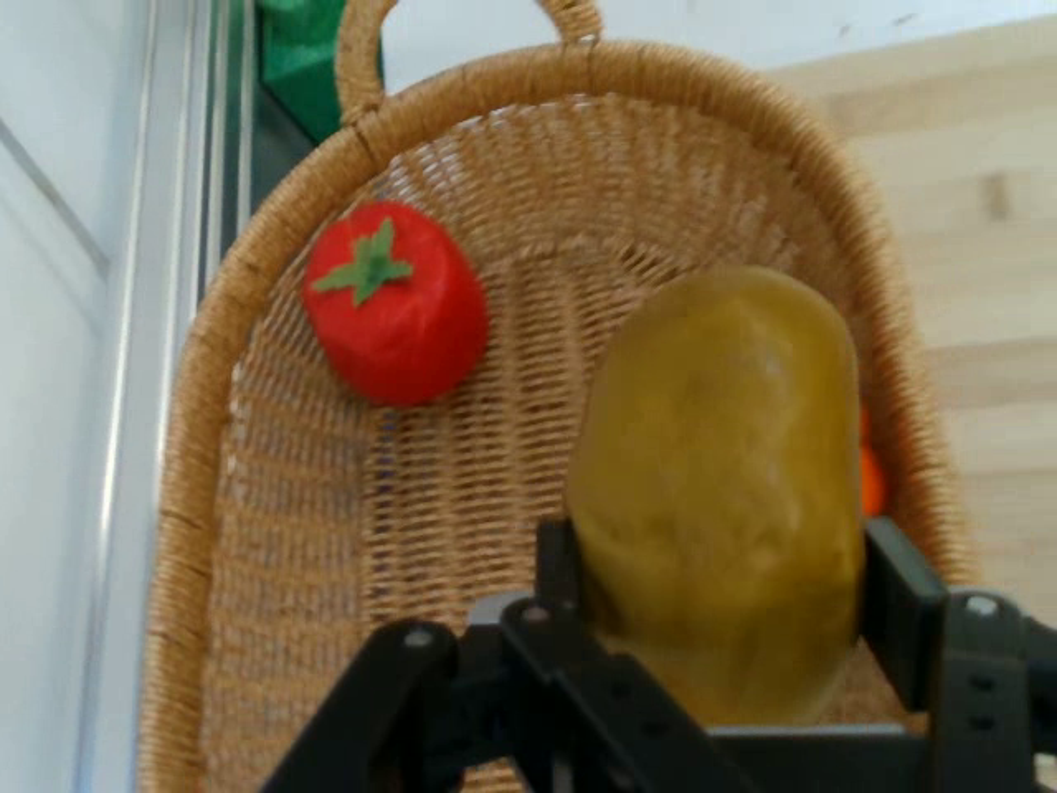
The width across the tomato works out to 6.3 centimetres.
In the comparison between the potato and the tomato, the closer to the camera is the potato.
